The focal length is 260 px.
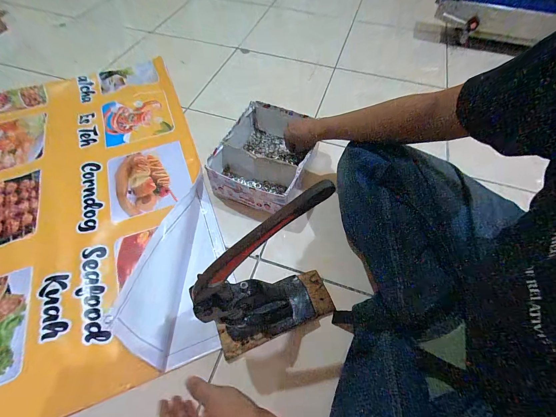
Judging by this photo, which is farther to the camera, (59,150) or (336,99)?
(336,99)

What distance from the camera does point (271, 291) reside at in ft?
1.558

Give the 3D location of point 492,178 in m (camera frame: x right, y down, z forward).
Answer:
(0.573, -0.080, 0.687)

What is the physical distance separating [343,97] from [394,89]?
248 mm

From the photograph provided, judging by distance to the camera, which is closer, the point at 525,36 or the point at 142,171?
the point at 142,171

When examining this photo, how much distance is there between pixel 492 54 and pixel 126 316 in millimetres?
1485

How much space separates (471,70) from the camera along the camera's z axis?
103.8 cm

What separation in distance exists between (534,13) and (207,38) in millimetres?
1730

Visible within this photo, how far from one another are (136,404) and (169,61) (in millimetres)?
1075

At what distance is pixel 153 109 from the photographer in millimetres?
851

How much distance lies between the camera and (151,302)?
1.589ft

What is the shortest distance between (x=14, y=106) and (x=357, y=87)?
1.255 metres

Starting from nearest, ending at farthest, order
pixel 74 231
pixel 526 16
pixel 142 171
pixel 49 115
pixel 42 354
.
pixel 42 354 < pixel 74 231 < pixel 142 171 < pixel 49 115 < pixel 526 16

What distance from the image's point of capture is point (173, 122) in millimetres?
801

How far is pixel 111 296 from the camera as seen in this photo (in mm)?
523

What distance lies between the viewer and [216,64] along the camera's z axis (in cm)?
108.4

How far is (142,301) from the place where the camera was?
47.7 cm

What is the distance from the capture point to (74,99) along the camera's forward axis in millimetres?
871

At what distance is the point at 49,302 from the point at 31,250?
0.150 m

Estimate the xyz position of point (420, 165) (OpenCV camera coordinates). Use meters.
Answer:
(0.264, -0.081, 0.478)

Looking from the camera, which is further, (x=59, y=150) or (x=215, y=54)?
(x=215, y=54)

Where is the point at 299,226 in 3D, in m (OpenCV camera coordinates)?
(0.053, 0.043, 0.626)

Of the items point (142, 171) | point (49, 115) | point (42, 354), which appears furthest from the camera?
point (49, 115)
